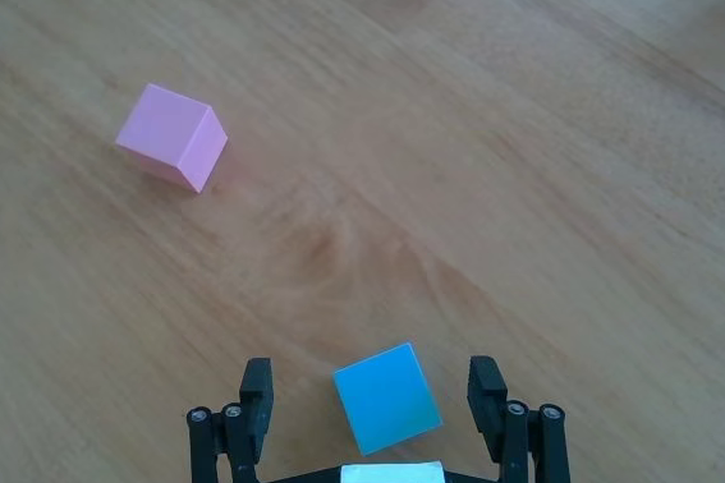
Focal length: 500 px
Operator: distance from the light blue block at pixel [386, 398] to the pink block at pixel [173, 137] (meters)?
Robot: 0.132 m
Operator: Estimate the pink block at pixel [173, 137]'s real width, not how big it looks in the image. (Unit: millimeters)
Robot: 41 mm
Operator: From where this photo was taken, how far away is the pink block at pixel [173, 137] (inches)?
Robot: 8.0 in
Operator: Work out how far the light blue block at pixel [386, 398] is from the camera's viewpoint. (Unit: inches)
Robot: 6.9 in
